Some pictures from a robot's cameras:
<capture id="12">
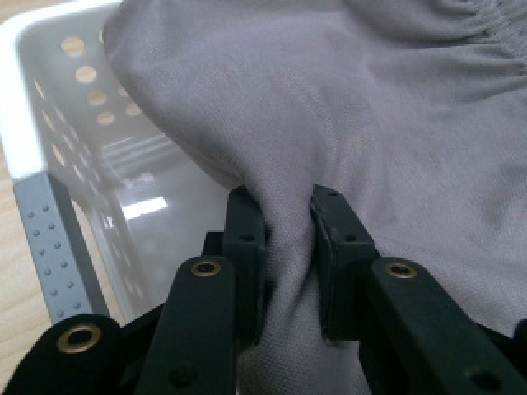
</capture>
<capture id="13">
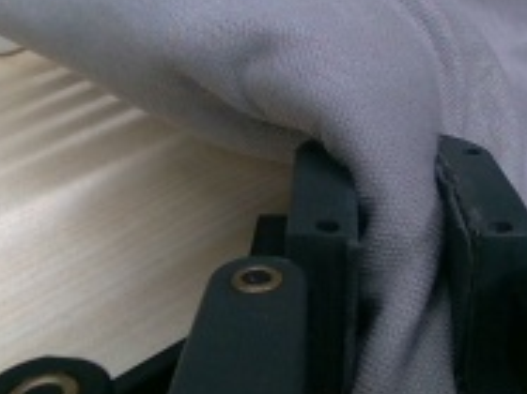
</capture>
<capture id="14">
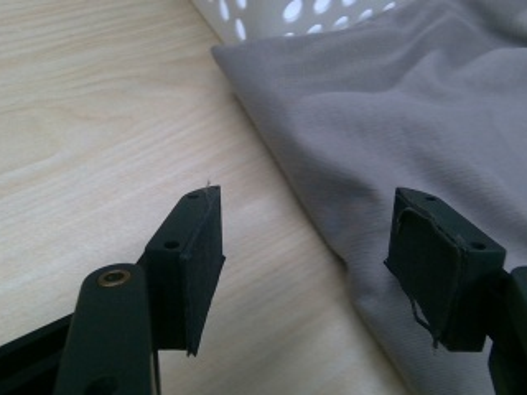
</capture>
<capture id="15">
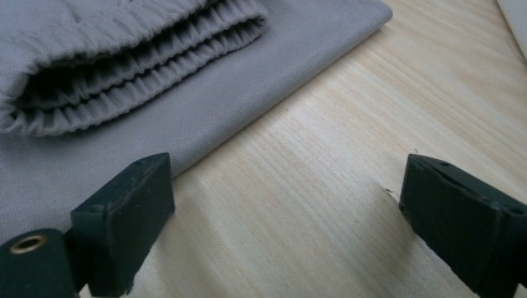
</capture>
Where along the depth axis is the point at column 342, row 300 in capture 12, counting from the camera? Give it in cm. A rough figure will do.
8
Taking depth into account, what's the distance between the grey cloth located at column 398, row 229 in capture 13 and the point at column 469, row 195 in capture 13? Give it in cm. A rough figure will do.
1
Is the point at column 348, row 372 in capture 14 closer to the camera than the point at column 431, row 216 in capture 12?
Yes
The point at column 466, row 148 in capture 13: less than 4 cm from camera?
No
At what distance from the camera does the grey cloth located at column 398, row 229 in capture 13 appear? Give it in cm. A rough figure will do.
8
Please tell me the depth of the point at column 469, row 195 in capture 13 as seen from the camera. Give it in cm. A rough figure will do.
8
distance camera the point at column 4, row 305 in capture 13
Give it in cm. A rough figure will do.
18
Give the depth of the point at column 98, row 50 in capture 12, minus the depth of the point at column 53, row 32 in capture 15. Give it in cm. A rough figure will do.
6
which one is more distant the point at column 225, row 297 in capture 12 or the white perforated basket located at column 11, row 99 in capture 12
white perforated basket located at column 11, row 99 in capture 12
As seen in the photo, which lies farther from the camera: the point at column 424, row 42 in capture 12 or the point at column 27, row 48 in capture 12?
point at column 424, row 42 in capture 12
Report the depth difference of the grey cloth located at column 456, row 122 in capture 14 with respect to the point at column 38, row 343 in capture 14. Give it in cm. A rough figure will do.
6
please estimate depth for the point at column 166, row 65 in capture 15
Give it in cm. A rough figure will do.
11
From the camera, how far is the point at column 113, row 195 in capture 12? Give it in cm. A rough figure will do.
19
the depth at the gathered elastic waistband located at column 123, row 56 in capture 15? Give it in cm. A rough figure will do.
10
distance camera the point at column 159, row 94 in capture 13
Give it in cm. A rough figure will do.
11
